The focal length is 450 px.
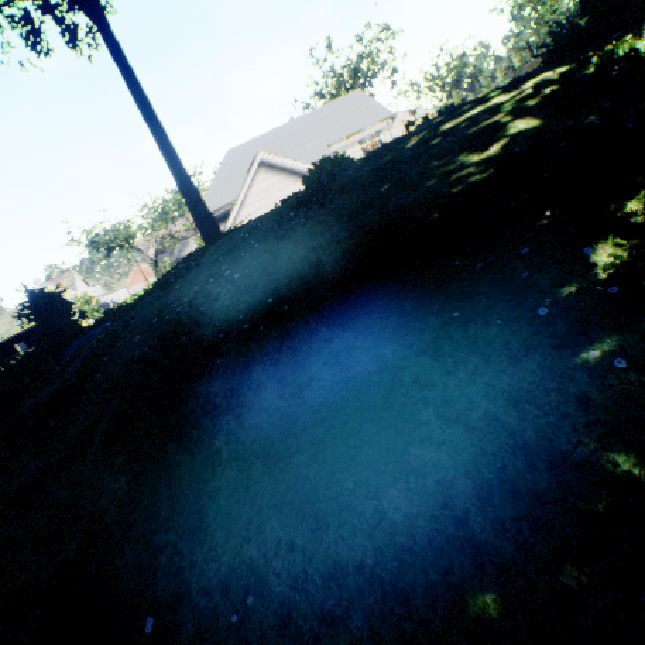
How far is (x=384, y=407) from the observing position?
12.6ft

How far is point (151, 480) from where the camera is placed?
4589mm

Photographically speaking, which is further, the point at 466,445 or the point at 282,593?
the point at 466,445

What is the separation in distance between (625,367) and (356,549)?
2.18m

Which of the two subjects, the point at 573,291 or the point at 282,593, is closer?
the point at 282,593

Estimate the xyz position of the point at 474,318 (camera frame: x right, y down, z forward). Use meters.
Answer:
(1.36, -0.05, 4.21)

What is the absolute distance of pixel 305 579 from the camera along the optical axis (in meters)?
3.06

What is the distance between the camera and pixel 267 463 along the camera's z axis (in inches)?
157

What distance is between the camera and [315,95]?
6470 centimetres

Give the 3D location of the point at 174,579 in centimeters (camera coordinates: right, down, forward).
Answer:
(-116, 200, 348)

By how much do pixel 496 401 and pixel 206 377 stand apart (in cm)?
361

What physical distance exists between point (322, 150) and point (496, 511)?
35291 millimetres

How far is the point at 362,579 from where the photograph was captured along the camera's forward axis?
9.55ft

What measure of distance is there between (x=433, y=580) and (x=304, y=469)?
1.35m

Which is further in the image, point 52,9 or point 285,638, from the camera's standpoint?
point 52,9

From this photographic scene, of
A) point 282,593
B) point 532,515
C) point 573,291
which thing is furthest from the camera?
point 573,291

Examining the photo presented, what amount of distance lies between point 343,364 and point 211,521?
188cm

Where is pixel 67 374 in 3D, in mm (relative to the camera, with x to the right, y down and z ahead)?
(-6070, 1229, 10262)

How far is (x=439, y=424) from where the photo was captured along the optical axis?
11.6 ft

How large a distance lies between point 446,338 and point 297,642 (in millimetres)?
2623

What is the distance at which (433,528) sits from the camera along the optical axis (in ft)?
9.73

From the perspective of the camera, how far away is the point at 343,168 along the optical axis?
9302mm

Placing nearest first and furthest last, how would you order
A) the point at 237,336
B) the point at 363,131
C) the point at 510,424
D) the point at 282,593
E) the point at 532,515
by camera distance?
the point at 532,515 < the point at 282,593 < the point at 510,424 < the point at 237,336 < the point at 363,131
